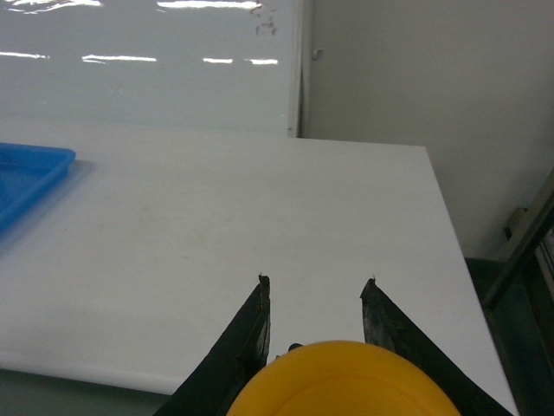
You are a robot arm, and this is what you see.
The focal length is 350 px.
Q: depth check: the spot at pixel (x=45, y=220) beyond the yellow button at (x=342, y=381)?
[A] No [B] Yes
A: [B] Yes
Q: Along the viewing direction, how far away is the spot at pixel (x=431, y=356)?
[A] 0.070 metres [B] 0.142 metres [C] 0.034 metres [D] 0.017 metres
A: [A] 0.070 metres
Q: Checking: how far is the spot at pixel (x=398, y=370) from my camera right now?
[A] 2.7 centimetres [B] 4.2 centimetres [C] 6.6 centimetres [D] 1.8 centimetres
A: [C] 6.6 centimetres
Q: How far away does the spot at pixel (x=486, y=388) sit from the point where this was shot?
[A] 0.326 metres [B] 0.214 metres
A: [A] 0.326 metres
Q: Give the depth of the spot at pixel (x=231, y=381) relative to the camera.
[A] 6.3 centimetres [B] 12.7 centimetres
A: [A] 6.3 centimetres
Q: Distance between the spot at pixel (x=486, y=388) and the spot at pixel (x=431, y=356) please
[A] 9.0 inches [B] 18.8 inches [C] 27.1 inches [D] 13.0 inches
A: [D] 13.0 inches
